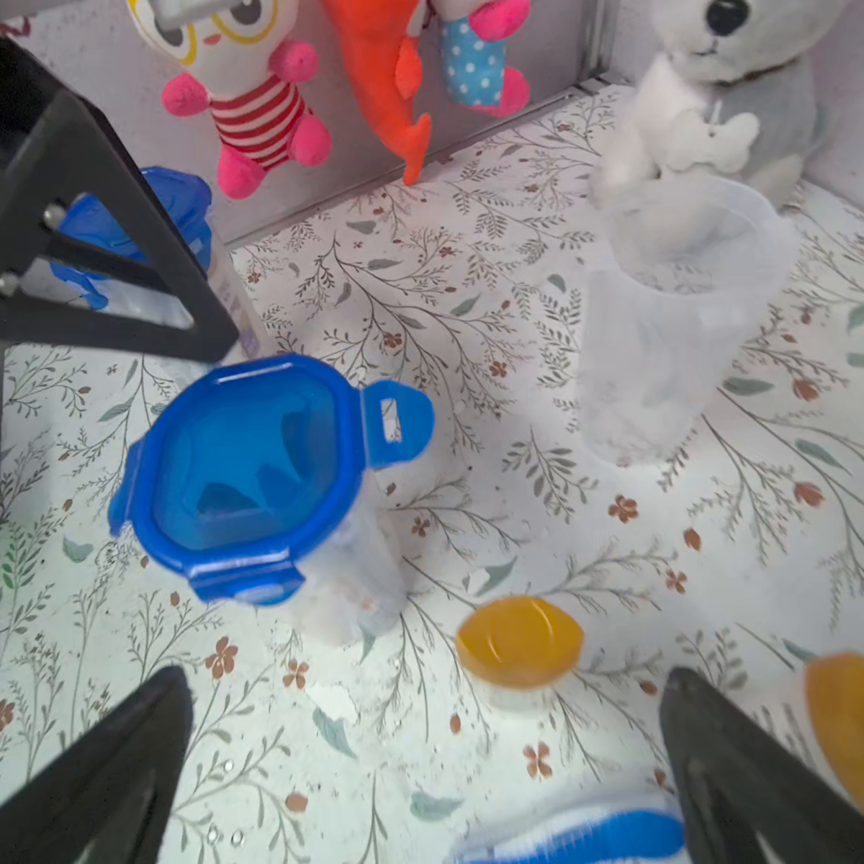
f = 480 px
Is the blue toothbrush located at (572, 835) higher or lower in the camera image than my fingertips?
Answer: Lower.
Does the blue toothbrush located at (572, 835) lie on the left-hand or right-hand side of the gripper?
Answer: Right.
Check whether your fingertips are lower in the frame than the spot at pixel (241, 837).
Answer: No.
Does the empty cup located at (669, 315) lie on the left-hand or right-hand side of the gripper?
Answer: Right.
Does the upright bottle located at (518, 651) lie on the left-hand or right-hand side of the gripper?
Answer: Right.
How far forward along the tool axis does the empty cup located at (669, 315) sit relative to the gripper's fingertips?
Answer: ~135 mm.
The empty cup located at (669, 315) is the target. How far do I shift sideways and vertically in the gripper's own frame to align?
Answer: Right: 99 mm; up: 36 mm.
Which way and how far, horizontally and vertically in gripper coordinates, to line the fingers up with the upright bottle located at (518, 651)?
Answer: Right: 28 mm; down: 40 mm.
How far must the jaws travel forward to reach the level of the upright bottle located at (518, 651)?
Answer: ~44 mm.
